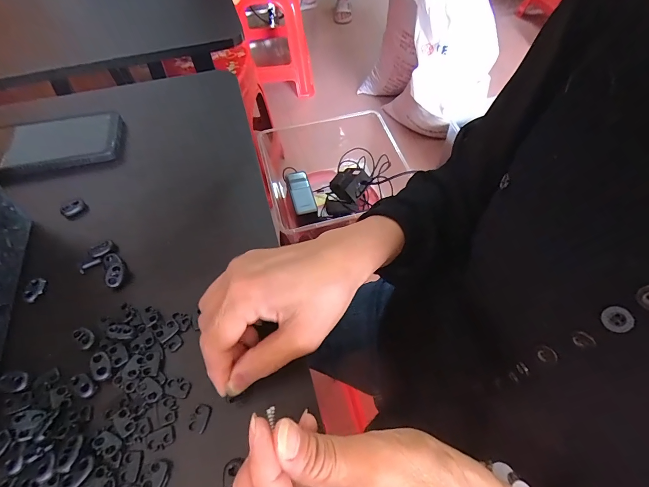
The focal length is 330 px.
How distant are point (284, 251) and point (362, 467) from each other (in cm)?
13.2

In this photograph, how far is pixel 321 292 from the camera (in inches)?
8.34

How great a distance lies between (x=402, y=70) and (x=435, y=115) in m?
0.417

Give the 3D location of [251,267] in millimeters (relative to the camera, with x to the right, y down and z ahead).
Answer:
(-47, 15, 207)

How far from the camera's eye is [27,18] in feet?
2.986

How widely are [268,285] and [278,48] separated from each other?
2322mm

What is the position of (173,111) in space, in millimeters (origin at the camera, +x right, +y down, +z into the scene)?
(-240, -210, 518)

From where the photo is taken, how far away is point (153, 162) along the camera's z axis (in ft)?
2.017

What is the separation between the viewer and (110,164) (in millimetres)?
372

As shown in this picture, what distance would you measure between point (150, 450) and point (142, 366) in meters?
0.057

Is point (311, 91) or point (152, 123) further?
point (311, 91)

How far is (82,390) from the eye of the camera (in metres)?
0.235

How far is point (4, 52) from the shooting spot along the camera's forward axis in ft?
3.338

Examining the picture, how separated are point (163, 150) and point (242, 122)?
0.495 ft

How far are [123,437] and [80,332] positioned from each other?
0.092 metres

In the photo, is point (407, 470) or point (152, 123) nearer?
point (407, 470)

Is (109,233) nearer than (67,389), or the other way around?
(67,389)

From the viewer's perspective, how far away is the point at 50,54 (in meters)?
1.066

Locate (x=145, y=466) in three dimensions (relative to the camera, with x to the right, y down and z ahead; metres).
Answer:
(-0.117, 0.146, 0.214)

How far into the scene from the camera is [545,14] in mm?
2089

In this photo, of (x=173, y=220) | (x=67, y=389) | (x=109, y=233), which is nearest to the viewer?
(x=67, y=389)

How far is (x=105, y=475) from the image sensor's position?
8.27 inches

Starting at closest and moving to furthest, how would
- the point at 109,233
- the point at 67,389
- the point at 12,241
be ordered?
the point at 67,389, the point at 12,241, the point at 109,233
